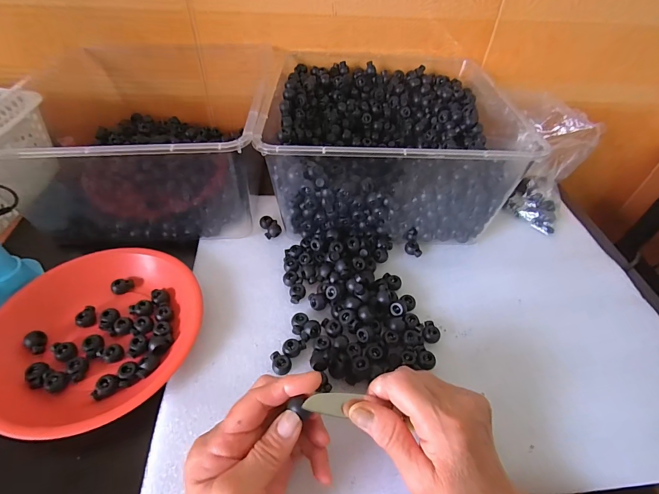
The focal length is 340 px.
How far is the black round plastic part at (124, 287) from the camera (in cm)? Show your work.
Edge pixels: (110, 288), (134, 284)
Real size: about 2.8 cm
Size in pixels = sqrt((134 - 110)^2 + (288 - 284)^2) = 24 px
Depth = focal length * real size / size in pixels = 340 * 2.8 / 24 = 39.7 cm
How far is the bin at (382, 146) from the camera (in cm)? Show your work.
Edge pixels: (253, 139), (547, 152)
Real size: about 41.1 cm
Size in pixels = sqrt((547 - 253)^2 + (152 - 139)^2) = 294 px
Depth = focal length * real size / size in pixels = 340 * 41.1 / 294 = 47.5 cm
